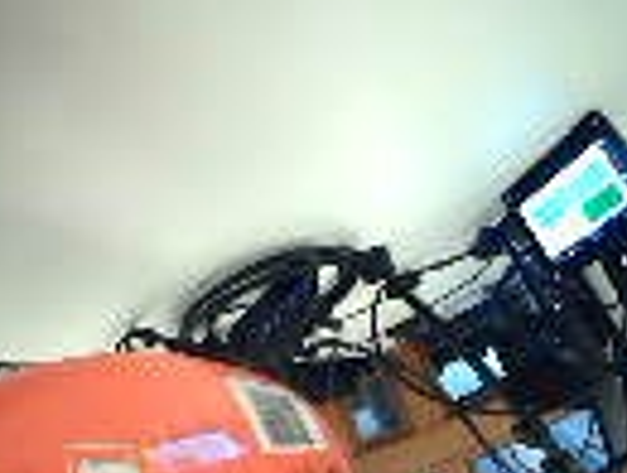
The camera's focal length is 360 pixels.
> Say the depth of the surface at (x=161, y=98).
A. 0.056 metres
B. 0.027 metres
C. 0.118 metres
C. 0.118 metres
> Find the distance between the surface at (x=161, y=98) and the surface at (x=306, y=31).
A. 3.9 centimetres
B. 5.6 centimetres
B. 5.6 centimetres
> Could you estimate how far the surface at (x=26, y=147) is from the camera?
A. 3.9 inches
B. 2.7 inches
A. 3.9 inches
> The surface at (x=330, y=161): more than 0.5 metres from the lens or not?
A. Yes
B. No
B. No
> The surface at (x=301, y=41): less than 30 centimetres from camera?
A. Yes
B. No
A. Yes
